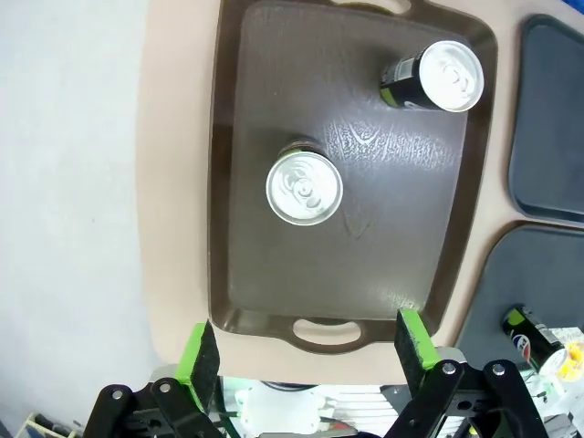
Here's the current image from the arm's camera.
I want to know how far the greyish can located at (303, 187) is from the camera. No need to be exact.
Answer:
9 in from the camera.
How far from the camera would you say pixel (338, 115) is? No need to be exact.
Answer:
13 in or so.
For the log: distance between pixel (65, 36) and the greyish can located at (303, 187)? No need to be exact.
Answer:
The distance is about 46 in.
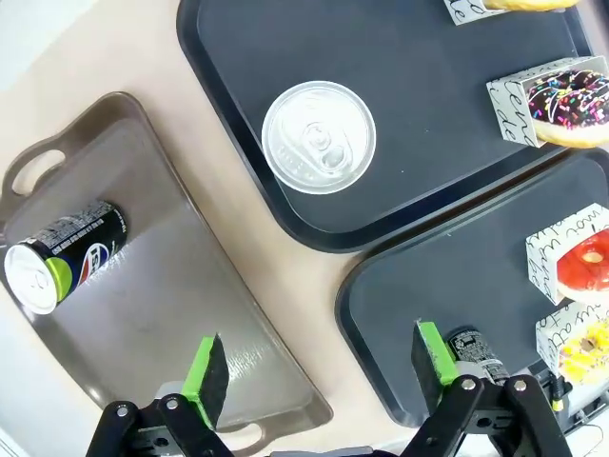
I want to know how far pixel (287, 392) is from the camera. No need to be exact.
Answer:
14 in from the camera.
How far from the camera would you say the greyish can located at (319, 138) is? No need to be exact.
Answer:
6 in or so.
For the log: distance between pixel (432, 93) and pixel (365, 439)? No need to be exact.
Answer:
The distance is about 16 in.
